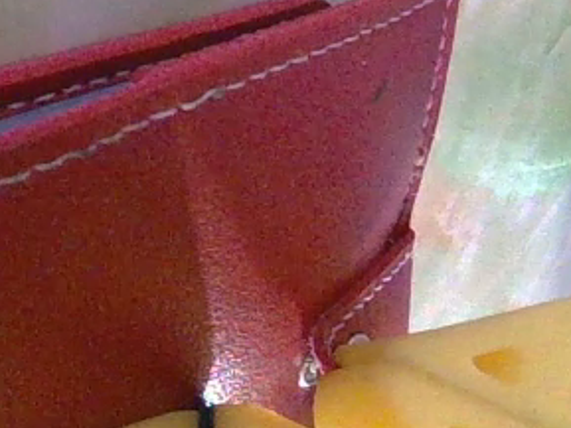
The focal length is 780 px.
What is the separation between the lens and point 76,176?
6.0 cm

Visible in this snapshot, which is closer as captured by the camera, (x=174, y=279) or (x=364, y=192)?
(x=174, y=279)

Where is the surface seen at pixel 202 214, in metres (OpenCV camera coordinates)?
(-0.008, 0.000, 0.074)

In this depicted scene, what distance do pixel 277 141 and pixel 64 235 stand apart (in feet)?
0.084

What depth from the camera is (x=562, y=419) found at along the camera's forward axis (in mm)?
93

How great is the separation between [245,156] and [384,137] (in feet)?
0.083

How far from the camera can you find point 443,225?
17.7cm

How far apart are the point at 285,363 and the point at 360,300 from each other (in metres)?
0.014

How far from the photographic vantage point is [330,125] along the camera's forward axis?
85mm

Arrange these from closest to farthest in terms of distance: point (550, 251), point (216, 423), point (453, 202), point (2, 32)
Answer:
point (2, 32), point (216, 423), point (453, 202), point (550, 251)

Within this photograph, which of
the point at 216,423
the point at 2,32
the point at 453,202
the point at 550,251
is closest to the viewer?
the point at 2,32

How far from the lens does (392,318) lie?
0.115 m

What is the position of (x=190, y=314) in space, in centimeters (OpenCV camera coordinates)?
(-1.0, 1.0, 7.9)

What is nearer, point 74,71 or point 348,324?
point 74,71

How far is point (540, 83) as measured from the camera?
19.1 cm

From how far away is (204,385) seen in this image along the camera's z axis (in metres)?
0.087

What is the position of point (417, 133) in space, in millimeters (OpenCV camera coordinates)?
(17, -11, 103)

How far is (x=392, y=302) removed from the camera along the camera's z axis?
11.4 centimetres

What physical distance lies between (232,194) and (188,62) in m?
0.015

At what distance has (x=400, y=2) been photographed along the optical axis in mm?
86

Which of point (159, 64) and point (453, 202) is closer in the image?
point (159, 64)
